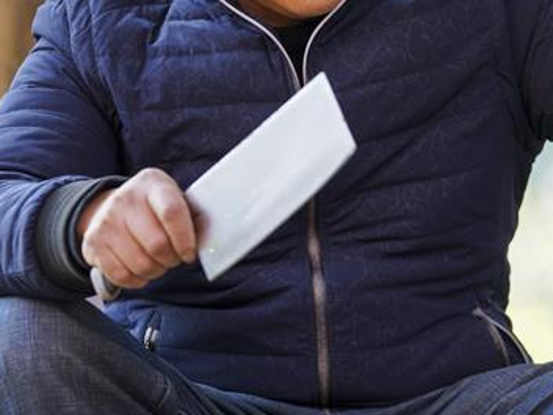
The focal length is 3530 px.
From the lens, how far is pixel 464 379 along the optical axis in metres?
4.80

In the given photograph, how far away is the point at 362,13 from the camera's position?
504 cm

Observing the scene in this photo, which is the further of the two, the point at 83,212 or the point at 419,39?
the point at 419,39

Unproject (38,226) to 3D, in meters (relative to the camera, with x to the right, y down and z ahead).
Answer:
(-0.28, 0.02, 4.19)

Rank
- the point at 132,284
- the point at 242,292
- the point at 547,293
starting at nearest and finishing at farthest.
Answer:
the point at 132,284 < the point at 242,292 < the point at 547,293

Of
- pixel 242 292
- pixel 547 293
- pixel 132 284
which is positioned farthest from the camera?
pixel 547 293

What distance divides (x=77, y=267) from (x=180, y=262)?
0.44 feet

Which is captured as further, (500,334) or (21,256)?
(500,334)

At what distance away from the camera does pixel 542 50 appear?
5118mm

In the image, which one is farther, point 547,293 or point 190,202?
point 547,293

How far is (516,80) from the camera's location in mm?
5167

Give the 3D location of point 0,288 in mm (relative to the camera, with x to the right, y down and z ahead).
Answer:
(-336, 99, 4327)

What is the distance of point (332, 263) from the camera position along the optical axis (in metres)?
4.83

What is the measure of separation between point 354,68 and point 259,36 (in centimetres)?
14

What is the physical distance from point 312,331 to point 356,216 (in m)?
0.19

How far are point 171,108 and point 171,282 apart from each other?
241 mm

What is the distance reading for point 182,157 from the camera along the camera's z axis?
16.1ft

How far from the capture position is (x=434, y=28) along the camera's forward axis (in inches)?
198

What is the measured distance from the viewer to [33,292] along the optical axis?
4246 millimetres

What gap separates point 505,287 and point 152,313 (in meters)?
0.57

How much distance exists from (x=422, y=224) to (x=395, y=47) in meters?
0.27

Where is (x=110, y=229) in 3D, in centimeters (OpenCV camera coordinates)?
(-19, 2, 400)

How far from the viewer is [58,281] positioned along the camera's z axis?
418 centimetres
